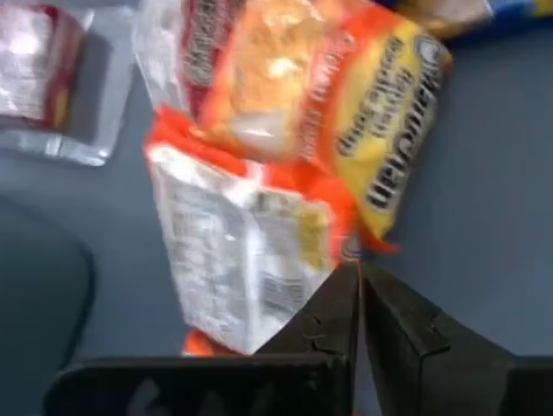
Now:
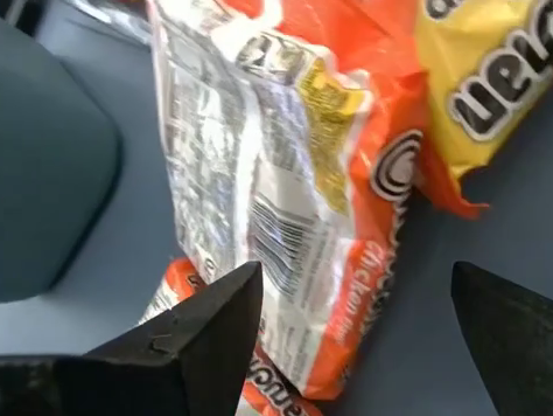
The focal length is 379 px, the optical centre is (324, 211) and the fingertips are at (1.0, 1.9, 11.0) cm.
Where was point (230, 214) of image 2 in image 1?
[242, 290]
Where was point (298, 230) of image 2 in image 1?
[298, 288]
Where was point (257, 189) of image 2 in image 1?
[264, 271]
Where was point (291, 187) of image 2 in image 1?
[289, 265]
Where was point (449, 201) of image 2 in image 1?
[378, 247]
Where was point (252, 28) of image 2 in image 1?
[249, 187]
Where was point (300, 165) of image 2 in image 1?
[294, 253]
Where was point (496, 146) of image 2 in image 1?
[394, 214]
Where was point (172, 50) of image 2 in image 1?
[173, 194]
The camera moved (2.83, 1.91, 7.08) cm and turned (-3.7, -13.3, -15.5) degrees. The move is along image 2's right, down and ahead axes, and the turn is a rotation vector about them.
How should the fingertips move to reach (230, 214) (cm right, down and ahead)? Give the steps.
Match in image 1: (242, 290)
Lens distortion: small
Without the rotation = (242, 290) rotated by (3.7, 13.3, 15.5) degrees = (316, 251)
Disparity in x = 316 − 230 = 86 px
Pixels from centre = 316 − 324 = -8 px
Depth = (focal length × move right − pixels from centre × move ahead) ÷ disparity = (379 × 2.83 − (-8) × 7.08) ÷ 86 = (1072.57 − (-56.64)) ÷ 86 = 1129.21 ÷ 86 = 13.1 cm
Right of the camera = (x − centre x) × depth ÷ focal length = (230 − 324) × 13.1 ÷ 379 = -3.2 cm
Down from the camera = (y − centre y) × depth ÷ focal length = (214 − 211) × 13.1 ÷ 379 = 0.1 cm
Offset = (right, down, depth) − fingertips = (-3.2, 0.1, 13.1) − (1.0, 1.9, 11.0) = (-4.2, -1.8, 2.1) cm
Would closing now pinch that exact spot? no
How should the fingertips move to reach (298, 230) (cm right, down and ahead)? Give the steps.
Match in image 1: (298, 288)
Lens distortion: small
Without the rotation = (298, 288) rotated by (3.7, 13.3, 15.5) degrees = (369, 266)
Disparity in x = 369 − 298 = 71 px
Pixels from centre = 369 − 324 = 45 px
Depth = (focal length × move right − pixels from centre × move ahead) ÷ disparity = (379 × 2.83 − 45 × 7.08) ÷ 71 = (1072.57 − 318.6) ÷ 71 = 753.97 ÷ 71 = 10.6 cm
Right of the camera = (x − centre x) × depth ÷ focal length = (298 − 324) × 10.6 ÷ 379 = -0.7 cm
Down from the camera = (y − centre y) × depth ÷ focal length = (230 − 211) × 10.6 ÷ 379 = 0.5 cm
Offset = (right, down, depth) − fingertips = (-0.7, 0.5, 10.6) − (1.0, 1.9, 11.0) = (-1.7, -1.4, -0.4) cm
Would closing now pinch that exact spot? maybe
